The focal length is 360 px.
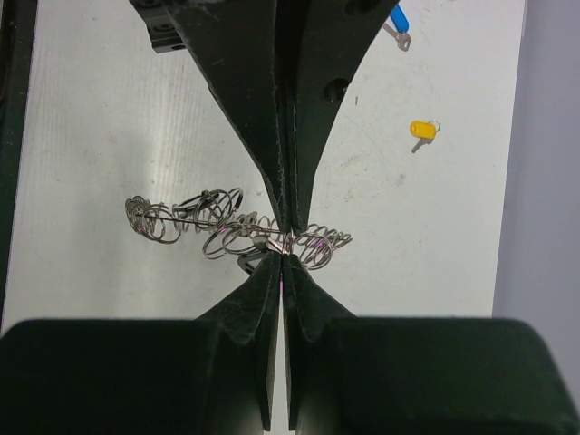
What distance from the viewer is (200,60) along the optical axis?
0.078 m

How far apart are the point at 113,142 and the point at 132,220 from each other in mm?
74

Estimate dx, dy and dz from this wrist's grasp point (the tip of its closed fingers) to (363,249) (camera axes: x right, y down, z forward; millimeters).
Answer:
(105, 26, 330)

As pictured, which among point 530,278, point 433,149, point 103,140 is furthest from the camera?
point 530,278

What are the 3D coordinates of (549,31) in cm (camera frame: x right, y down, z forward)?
(45.5, -32.2, 61.4)

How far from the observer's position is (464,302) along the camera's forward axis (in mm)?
590

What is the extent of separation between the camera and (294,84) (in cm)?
9.5

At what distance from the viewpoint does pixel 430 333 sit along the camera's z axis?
0.033 meters

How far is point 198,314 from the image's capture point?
0.375 metres

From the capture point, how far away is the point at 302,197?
0.141m

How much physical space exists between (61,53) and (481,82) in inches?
23.39

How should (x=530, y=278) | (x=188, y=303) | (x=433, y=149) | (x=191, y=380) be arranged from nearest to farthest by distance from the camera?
(x=191, y=380), (x=188, y=303), (x=433, y=149), (x=530, y=278)

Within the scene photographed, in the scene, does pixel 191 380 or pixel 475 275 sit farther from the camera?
pixel 475 275

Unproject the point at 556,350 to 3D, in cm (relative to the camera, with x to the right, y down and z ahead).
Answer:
(42.3, 21.1, 55.6)

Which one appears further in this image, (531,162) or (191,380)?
(531,162)

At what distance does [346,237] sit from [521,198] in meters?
0.380

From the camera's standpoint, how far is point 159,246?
13.88 inches

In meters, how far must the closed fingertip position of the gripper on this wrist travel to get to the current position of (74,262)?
0.254

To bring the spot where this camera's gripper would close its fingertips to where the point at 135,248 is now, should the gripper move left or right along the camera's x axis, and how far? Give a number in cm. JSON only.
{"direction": "left", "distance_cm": 14.4}

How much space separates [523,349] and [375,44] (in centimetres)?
51.3

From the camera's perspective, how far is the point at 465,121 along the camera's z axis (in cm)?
57.0

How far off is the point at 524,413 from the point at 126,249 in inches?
13.97

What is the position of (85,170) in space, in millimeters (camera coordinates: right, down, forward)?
(-183, -41, 319)

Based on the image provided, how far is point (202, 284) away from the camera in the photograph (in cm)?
37.5

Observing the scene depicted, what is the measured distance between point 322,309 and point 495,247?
0.648 meters

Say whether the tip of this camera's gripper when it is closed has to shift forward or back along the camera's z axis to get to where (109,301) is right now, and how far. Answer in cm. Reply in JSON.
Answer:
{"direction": "forward", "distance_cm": 18.4}

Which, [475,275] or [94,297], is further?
[475,275]
